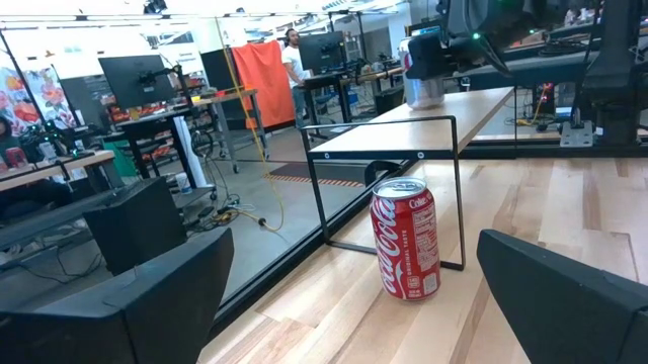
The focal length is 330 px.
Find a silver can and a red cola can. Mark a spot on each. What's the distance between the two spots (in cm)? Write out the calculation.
Silver can: at (423, 91), depth ≈ 56.5 cm
Red cola can: at (403, 213), depth ≈ 30.9 cm
Difference across the image ≈ 21.2 cm
Depth difference = 56.5 - 30.9 = 25.6 cm
Total distance = √(difference across the image² + depth difference²) = √(21.2² + 25.6²) = 33.2 cm
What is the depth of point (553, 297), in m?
0.076
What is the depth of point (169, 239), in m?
2.462
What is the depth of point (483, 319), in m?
0.308
